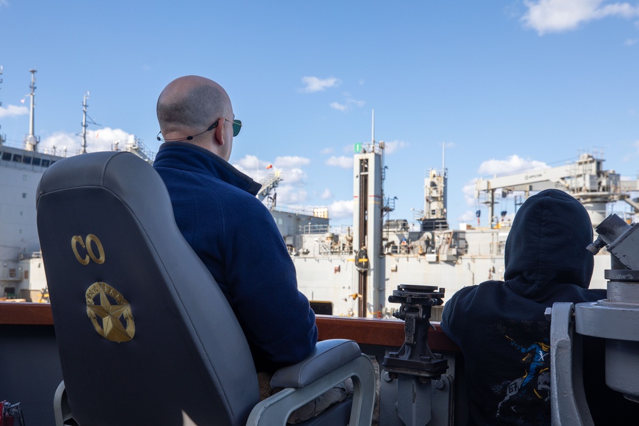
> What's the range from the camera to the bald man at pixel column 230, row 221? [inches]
around 74.8 inches
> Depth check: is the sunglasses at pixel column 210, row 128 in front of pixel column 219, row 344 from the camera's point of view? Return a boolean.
false
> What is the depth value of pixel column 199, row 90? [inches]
around 83.4 inches
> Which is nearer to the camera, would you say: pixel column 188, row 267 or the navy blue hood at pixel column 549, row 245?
pixel column 188, row 267
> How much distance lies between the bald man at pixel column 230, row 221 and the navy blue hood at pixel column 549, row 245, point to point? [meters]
around 0.994 meters
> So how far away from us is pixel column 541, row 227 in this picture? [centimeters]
around 229.6 centimeters
